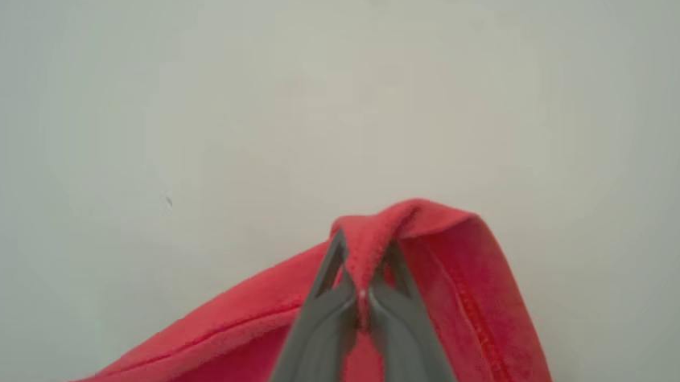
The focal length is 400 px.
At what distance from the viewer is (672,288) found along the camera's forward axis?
27.9 centimetres

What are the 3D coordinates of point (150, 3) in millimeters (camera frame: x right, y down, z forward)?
(-183, -182, 415)

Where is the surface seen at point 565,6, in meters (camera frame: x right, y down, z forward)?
(0.168, -0.139, 0.289)

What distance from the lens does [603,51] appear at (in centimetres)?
27.7

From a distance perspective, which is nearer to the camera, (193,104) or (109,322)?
(193,104)

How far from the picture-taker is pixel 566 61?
0.27 meters

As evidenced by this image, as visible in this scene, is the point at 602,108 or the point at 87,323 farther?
the point at 87,323

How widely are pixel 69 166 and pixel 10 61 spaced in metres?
0.17

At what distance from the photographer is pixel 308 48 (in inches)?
12.90

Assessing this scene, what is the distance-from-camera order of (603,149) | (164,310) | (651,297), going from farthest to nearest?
(164,310), (651,297), (603,149)

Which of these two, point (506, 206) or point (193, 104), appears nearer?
point (506, 206)

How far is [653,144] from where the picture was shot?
0.25 m

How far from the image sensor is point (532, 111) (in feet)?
0.86

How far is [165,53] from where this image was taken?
0.41 m

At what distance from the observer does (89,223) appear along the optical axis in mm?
416

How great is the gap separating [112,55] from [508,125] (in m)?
0.40

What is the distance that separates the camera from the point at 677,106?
0.26 meters

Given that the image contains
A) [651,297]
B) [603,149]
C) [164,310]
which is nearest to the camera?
[603,149]

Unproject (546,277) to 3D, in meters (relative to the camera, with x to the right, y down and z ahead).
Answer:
(0.164, 0.069, 0.293)

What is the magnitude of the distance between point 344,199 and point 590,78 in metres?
0.20

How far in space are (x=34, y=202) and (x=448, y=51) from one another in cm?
43.2

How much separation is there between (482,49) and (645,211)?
6.41 inches

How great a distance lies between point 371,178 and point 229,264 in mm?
172
